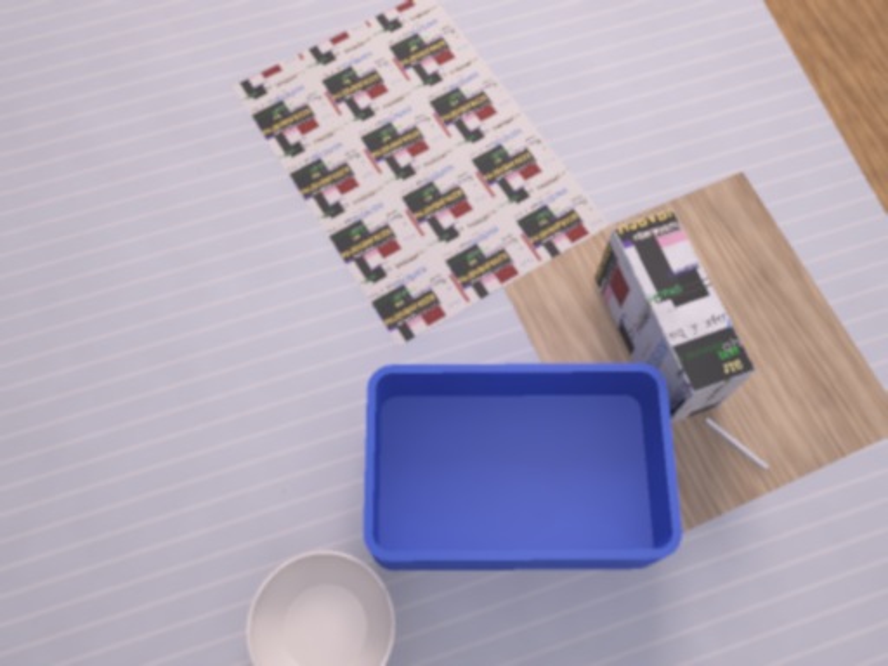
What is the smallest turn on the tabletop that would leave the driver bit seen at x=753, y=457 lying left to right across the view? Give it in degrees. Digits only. 42
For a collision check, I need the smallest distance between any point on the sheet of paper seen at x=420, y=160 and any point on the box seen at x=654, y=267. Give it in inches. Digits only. 1.3
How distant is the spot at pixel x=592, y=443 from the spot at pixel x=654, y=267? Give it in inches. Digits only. 5.6
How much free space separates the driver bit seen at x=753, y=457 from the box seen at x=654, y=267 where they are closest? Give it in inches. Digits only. 0.2
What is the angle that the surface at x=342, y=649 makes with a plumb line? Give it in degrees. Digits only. 90
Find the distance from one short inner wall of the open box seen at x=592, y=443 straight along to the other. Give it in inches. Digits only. 8.0
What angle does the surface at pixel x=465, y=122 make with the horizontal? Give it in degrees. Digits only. 0
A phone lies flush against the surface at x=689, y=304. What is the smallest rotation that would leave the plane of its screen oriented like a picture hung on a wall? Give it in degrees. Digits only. 90
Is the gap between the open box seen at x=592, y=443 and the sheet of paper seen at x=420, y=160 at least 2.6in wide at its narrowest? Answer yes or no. no
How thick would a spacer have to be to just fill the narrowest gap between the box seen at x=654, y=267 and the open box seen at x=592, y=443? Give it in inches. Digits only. 0.2
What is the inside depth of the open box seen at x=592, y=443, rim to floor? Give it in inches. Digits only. 2.3
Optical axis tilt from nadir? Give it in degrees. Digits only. 21
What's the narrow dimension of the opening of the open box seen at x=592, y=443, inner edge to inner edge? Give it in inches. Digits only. 4.9
